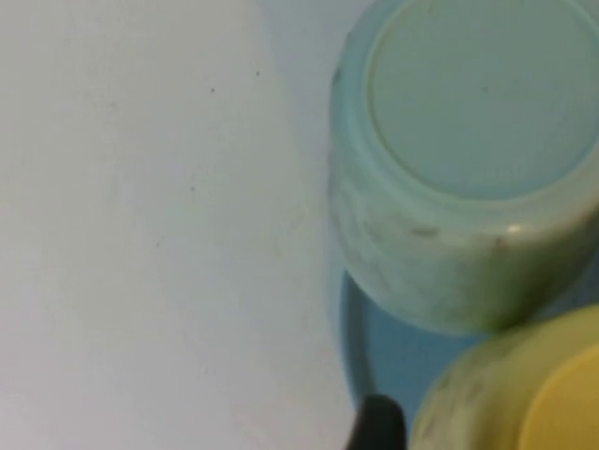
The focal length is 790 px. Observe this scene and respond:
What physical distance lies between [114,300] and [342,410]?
9.6 cm

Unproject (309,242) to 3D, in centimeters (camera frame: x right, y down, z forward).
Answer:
(0.4, 0.7, 29.7)

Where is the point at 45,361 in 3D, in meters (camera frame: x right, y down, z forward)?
(-0.096, 0.052, 0.303)

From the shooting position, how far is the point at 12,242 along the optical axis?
0.319 m

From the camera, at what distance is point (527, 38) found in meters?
0.153

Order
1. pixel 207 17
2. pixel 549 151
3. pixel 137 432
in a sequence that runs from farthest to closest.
1. pixel 207 17
2. pixel 137 432
3. pixel 549 151

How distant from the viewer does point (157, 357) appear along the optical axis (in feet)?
0.971

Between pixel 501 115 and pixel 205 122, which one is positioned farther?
pixel 205 122

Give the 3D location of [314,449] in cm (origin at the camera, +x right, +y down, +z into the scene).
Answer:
(0.5, 7.9, 27.7)

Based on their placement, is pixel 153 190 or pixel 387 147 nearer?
pixel 387 147

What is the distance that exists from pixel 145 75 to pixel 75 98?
3.1 centimetres

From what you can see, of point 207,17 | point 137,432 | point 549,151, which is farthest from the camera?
point 207,17

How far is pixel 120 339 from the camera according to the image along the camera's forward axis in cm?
30.0

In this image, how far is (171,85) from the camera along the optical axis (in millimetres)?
324

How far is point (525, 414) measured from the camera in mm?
135

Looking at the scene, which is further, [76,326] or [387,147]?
[76,326]

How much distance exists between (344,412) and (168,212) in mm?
103

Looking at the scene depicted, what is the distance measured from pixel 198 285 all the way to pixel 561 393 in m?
0.186

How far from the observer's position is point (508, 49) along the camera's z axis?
0.505ft

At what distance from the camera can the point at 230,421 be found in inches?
11.22

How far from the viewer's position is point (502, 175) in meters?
0.152

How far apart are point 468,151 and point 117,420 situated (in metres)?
0.192

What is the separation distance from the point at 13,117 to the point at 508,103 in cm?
24.0
